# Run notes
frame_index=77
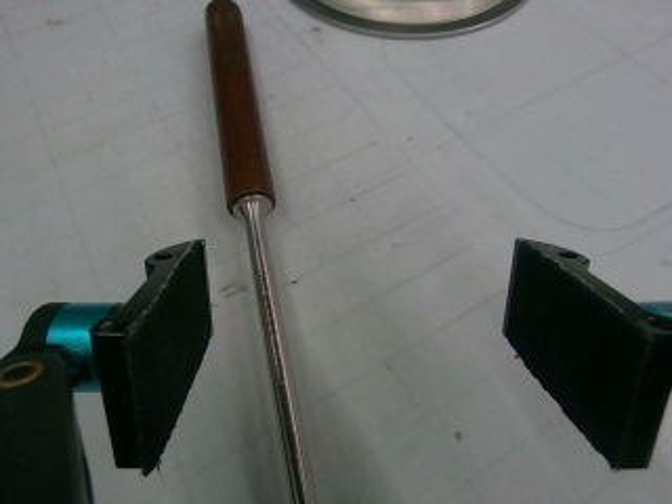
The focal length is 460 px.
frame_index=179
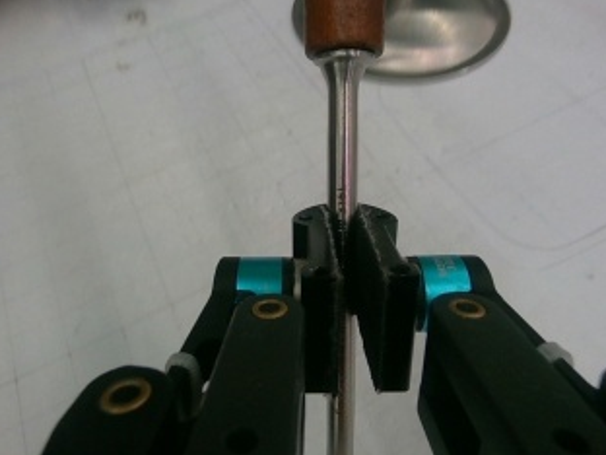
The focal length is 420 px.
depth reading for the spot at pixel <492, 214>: 21.1 centimetres.
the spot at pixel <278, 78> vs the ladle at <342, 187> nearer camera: The ladle at <342, 187>.
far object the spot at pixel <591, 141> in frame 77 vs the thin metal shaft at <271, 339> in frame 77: The spot at pixel <591, 141> in frame 77.
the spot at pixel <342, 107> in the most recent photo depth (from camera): 10.4 centimetres.
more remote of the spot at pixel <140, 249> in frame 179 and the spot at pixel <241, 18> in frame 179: The spot at pixel <241, 18> in frame 179.
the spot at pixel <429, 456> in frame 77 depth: 13.1 centimetres.
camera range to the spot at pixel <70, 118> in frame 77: 19.5 centimetres.
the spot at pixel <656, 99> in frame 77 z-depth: 20.6 centimetres.
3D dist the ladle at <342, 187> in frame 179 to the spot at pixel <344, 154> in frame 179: 0.8 centimetres.
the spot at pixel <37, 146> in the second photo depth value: 25.1 centimetres.
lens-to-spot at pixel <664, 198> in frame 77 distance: 17.9 centimetres.
